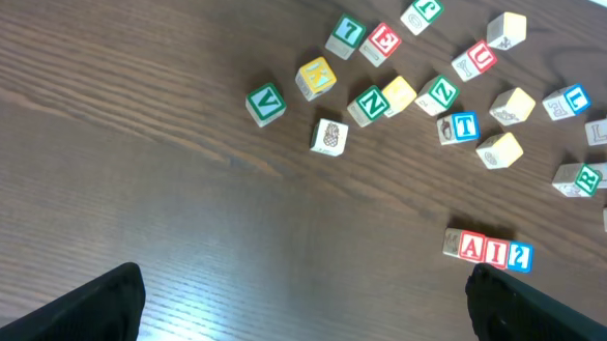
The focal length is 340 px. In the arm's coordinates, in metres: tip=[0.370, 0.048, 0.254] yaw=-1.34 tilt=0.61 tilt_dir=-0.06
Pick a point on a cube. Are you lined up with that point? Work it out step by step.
Cube: at (264, 102)
Spot straight below the gripper: (251, 228)
Error right in the image: about 0.008 m
Error up in the image: about 0.126 m
Image right, in the arm's axes = (cos(yaw), sin(yaw)) = (cos(-1.34), sin(-1.34)) = (0.229, -0.973)
Image up, in the arm's axes = (-sin(yaw), cos(yaw)) = (0.973, 0.229)
Move = error right * image right + error up * image up = 0.008 * (0.229, -0.973) + 0.126 * (0.973, 0.229) = (0.124, 0.021) m
Target = tip + move = (0.370, 0.048) + (0.124, 0.021) = (0.494, 0.069) m
Length of the move = sqrt(0.124^2 + 0.021^2) = 0.126 m
Lined up (within 0.02 m)? 0.126 >= 0.02, so no
